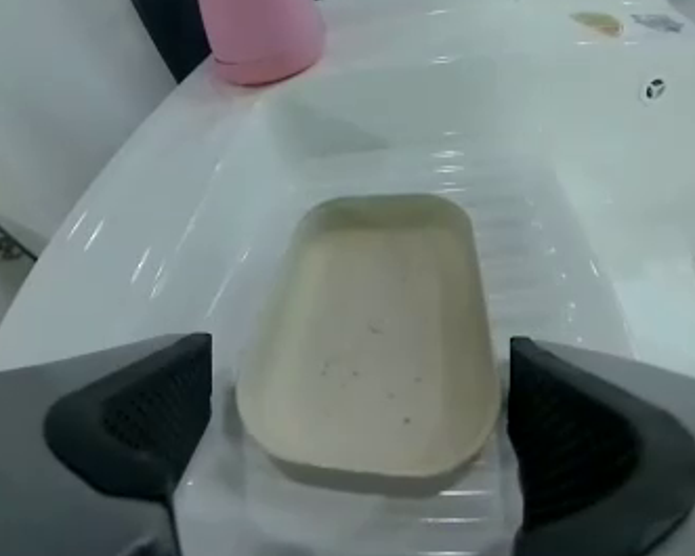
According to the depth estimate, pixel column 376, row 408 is 8.9 centimetres from the camera.
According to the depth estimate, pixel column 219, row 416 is 9.7 centimetres from the camera.
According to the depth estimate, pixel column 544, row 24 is 14.6 centimetres from the camera.
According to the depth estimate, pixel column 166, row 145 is 16.0 centimetres from the camera.
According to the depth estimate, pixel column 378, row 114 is 15.9 centimetres from the camera.
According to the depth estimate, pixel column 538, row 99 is 13.2 centimetres from the camera.
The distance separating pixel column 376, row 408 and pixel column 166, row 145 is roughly 17.3 centimetres.
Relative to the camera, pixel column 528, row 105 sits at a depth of 13.3 centimetres.
